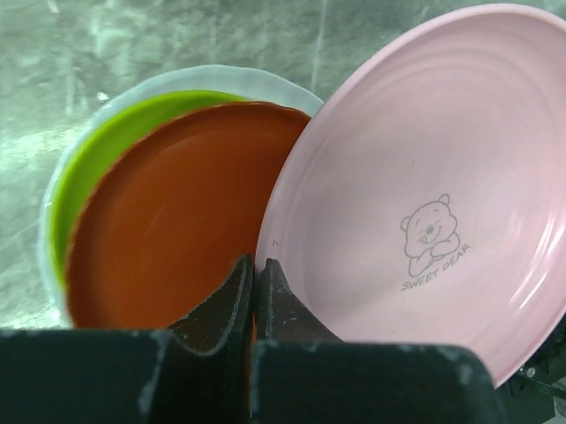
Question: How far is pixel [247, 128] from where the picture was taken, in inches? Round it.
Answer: Looks like 8 inches.

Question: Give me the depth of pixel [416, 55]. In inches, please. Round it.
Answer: 6 inches, roughly.

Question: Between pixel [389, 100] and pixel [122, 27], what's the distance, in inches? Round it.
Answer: My estimate is 7 inches.

